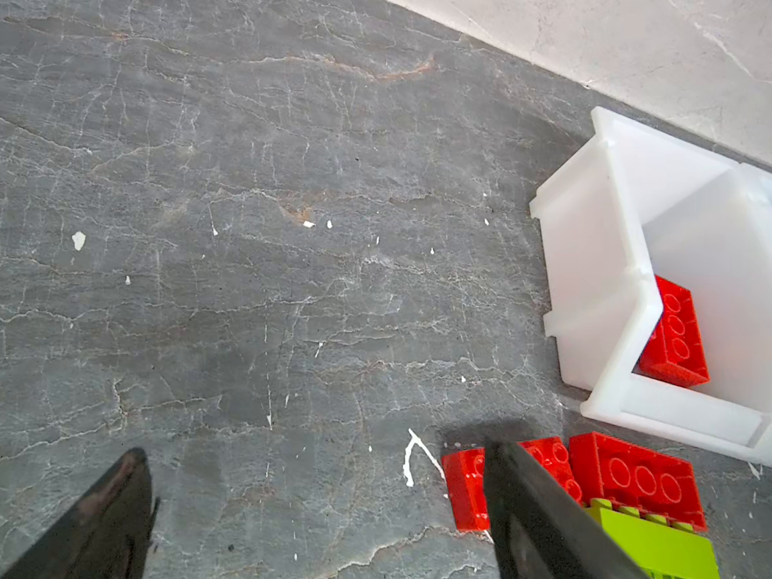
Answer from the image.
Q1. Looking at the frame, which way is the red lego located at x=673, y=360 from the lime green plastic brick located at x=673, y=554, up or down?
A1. up

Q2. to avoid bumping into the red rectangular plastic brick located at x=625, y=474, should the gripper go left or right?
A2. left

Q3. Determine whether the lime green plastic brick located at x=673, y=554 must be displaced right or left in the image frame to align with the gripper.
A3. left

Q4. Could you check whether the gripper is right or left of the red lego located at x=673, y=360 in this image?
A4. left

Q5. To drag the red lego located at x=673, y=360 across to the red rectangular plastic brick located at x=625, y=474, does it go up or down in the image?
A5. down

